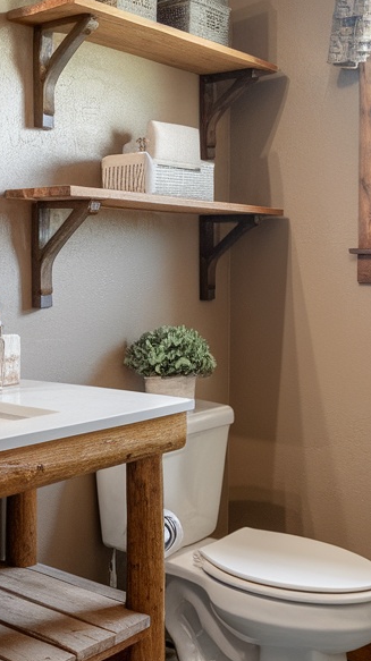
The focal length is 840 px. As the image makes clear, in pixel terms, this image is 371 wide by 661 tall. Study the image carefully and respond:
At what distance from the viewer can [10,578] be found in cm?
195

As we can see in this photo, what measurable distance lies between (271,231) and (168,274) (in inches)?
16.2

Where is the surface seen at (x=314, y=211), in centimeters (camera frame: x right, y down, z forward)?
(41, -38, 272)

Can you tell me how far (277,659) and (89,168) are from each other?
136 cm

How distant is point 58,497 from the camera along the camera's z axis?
2.24 m

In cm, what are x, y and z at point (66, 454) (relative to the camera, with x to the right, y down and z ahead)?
(-21, 22, 150)

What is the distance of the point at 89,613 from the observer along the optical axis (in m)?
1.73

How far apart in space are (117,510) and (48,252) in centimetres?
73

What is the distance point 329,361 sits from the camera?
271 centimetres

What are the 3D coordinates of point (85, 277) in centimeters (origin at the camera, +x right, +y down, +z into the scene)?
(-28, -15, 233)

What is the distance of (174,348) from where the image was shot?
2405 millimetres

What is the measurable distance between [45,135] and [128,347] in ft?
2.20

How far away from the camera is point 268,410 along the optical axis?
9.39 ft

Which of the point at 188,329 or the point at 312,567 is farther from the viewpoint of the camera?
the point at 188,329

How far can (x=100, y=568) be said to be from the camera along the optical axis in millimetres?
2401

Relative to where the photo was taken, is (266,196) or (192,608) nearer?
(192,608)

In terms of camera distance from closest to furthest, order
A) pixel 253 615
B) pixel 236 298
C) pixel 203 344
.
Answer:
pixel 253 615 < pixel 203 344 < pixel 236 298

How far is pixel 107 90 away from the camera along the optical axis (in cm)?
238

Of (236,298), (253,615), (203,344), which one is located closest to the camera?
(253,615)

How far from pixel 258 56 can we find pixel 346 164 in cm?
51

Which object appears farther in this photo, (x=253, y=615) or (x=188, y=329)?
(x=188, y=329)

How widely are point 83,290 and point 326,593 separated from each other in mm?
985

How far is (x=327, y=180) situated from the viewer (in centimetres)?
269
